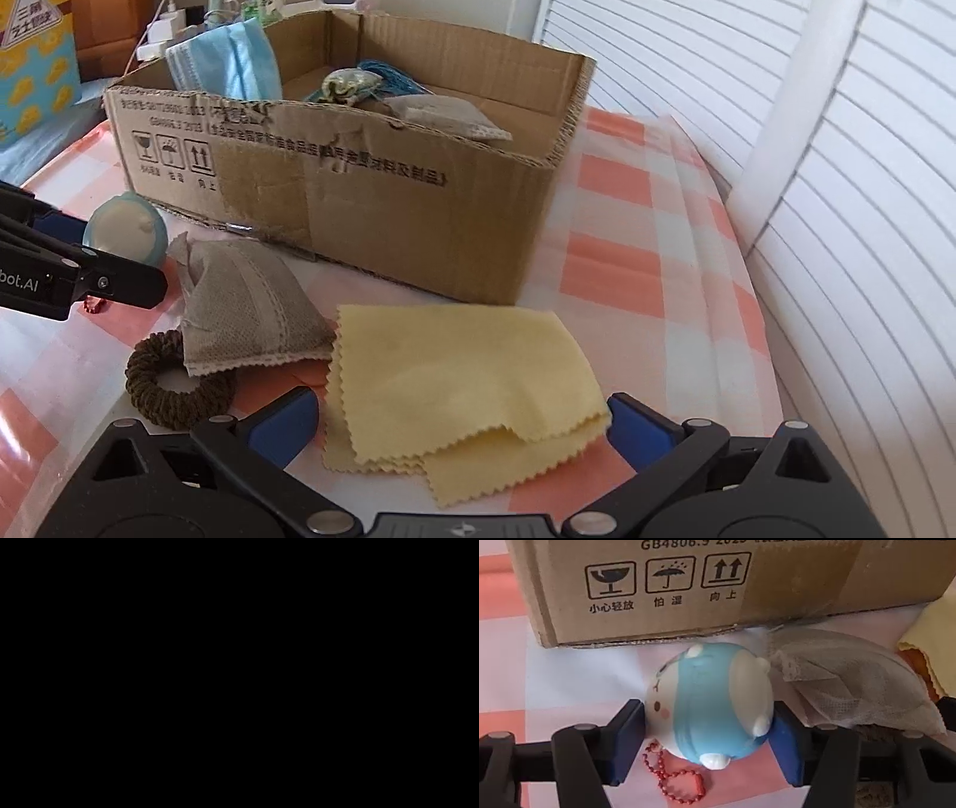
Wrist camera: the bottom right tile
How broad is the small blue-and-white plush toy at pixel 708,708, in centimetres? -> Approx. 4.3 centimetres
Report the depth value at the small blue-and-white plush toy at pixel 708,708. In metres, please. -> Approx. 0.122 metres
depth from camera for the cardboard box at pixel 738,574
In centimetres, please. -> Approx. 17.0 centimetres
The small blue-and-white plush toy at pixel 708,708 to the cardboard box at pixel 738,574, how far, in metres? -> Approx. 0.069 metres
